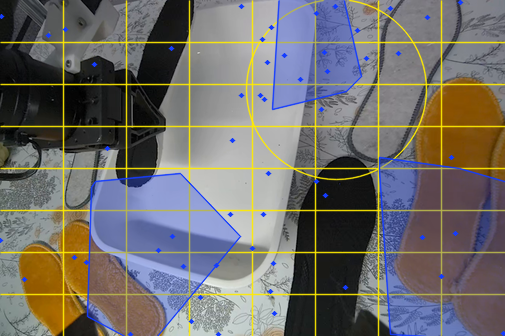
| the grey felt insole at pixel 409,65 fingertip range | 38.0 cm |
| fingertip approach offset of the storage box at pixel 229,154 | 28.6 cm |
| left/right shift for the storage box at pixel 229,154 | right: 1.0 cm |
